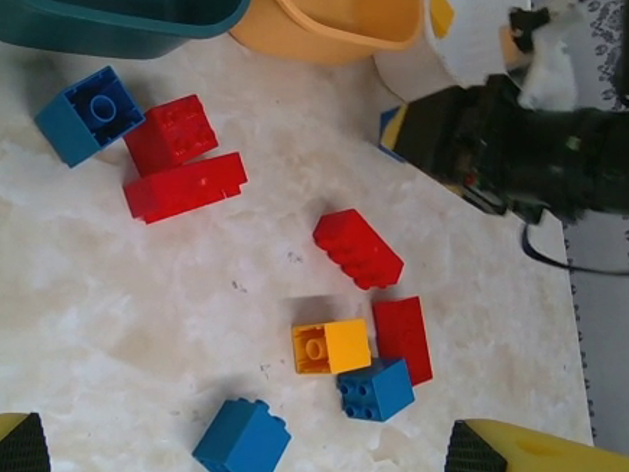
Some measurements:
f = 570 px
1. Seen from the camera, in which direction would pushing the blue lego seen at column 244, row 442 sideways never bring it nearer to the red lego seen at column 344, row 233: left or right?
left
2. Turn the image a quarter turn counterclockwise. Which of the red lego seen at column 344, row 233 or the blue lego seen at column 244, row 442 would then be further right?
the blue lego
3. Held up as a printed transparency and seen from its reverse side, which side of the blue lego seen at column 244, row 442 would the red lego seen at column 344, row 233 be on, left or right?
left
4. If a level laser beam moves downward across the image from its top, which of the blue lego seen at column 244, row 442 or the red lego seen at column 344, row 233 does it cross first?
the red lego
